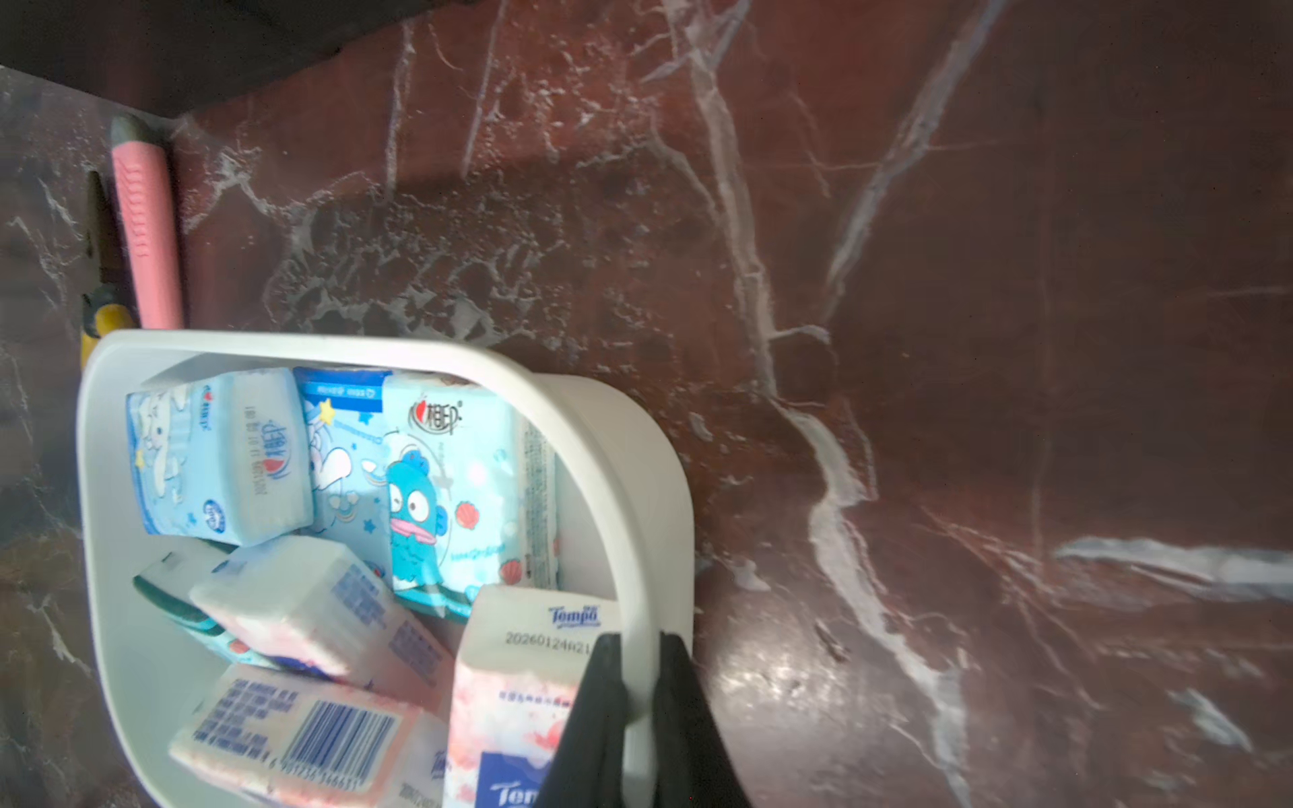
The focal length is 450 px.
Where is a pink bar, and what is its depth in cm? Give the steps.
Position in the image: (145, 203)
Edges: (126, 240), (175, 231)
Size in pixels = √((175 − 126)² + (240 − 231)²) = 50 px
Actual size ≈ 2.7 cm
Depth = focal length × actual size ÷ size in pixels = 450 × 2.7 ÷ 50 = 24.3 cm
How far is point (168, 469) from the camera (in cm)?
15.6
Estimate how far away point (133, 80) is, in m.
0.201
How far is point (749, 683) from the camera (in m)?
0.147
